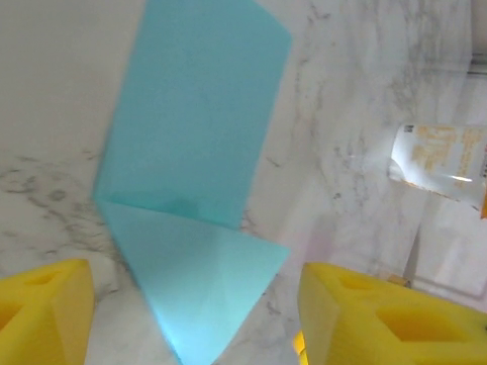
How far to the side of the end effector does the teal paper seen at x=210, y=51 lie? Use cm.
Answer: Roughly 0.5 cm to the right.
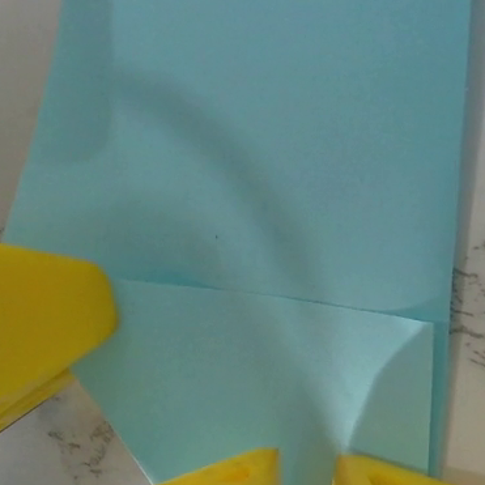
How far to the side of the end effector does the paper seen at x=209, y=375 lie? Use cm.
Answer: Roughly 2.1 cm to the left.
